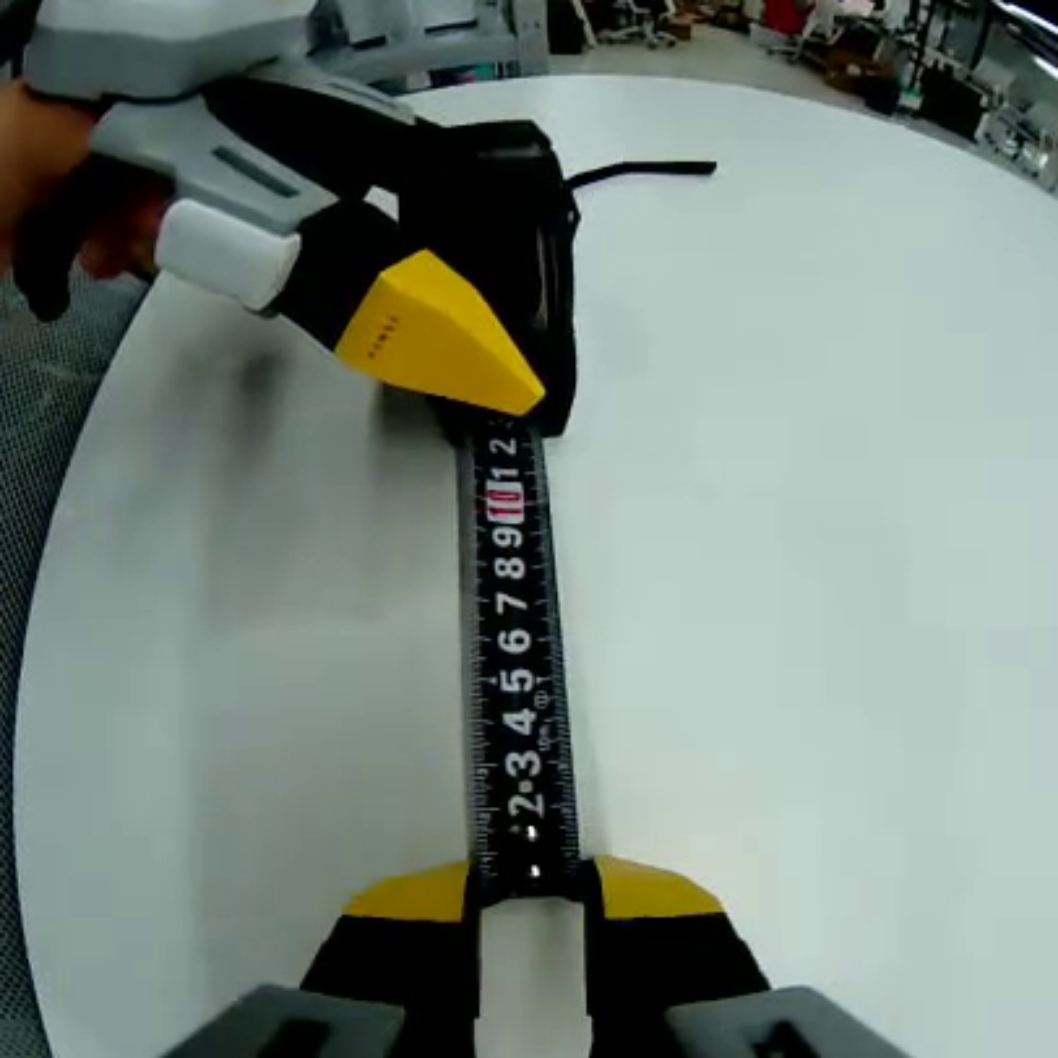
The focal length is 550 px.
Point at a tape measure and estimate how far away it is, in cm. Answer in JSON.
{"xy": [525, 829], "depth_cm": 11.3}
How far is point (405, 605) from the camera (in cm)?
14.9
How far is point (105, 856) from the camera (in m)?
0.124
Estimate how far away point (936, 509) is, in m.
0.152
